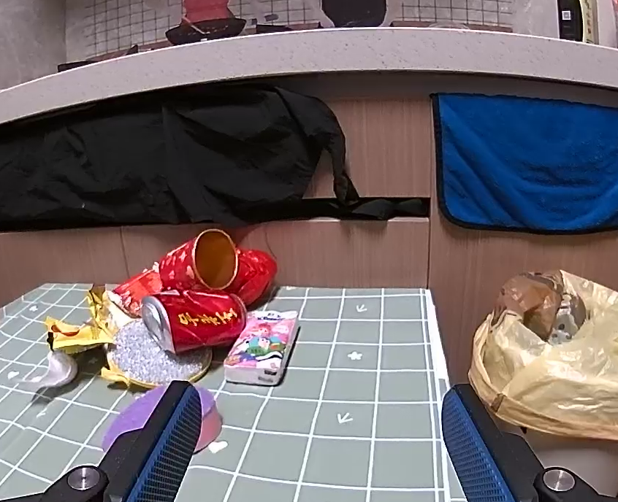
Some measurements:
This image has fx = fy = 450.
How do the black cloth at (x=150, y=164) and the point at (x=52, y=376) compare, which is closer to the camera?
the point at (x=52, y=376)
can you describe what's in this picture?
a two-fingered gripper faces a table with a pile of wrappers, a red can and other odds and ends, with a bag-lined bin to the right and kitchen cabinets behind.
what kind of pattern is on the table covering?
it has a grid of white lines on a grey-green background.
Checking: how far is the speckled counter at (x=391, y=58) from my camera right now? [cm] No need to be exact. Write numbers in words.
forty-eight centimetres
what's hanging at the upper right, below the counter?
a blue towel with dark edging
